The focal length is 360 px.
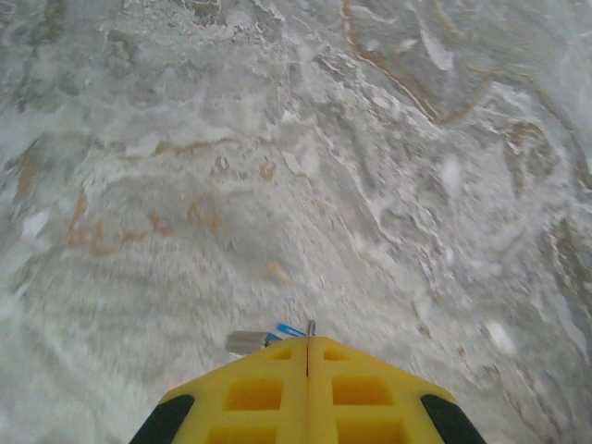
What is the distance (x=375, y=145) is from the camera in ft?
0.62

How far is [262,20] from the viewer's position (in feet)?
0.54

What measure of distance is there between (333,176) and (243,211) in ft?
0.16

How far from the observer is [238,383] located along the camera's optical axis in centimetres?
7.0

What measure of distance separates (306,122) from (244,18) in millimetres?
53

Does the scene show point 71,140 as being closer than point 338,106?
Yes

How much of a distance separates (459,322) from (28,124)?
233 millimetres

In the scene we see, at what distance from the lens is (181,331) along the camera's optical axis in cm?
15.5

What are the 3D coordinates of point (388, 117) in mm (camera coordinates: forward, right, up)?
(191, 47, 56)

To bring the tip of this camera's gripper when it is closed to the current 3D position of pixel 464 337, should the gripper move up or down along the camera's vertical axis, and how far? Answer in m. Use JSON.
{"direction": "down", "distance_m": 0.035}

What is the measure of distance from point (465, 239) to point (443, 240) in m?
0.02

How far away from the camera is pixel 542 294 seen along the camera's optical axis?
246 mm

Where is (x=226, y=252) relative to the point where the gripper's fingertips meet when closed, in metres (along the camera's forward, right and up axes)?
(0.068, -0.034, 0.022)

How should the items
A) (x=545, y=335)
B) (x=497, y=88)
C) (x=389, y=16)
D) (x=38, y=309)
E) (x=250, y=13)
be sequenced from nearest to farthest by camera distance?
(x=38, y=309) → (x=250, y=13) → (x=389, y=16) → (x=497, y=88) → (x=545, y=335)

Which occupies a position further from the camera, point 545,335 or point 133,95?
point 545,335

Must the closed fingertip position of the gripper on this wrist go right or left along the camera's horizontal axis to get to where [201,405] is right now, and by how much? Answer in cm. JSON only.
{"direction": "left", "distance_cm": 1.8}

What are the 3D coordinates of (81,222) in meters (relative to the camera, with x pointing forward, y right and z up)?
(0.139, -0.084, 0.000)

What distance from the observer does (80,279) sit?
0.458 ft

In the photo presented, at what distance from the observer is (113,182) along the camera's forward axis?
143 millimetres

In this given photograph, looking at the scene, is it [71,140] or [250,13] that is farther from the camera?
[250,13]

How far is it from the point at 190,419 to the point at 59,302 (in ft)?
0.36

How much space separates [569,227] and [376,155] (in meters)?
0.17

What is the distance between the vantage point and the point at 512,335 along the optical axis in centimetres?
23.6

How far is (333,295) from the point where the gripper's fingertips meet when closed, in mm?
91

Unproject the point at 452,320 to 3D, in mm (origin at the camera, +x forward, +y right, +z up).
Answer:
(215, 91, -58)

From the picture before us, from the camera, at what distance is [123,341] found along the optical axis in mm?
146

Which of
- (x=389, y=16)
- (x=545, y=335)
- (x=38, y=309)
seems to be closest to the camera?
(x=38, y=309)
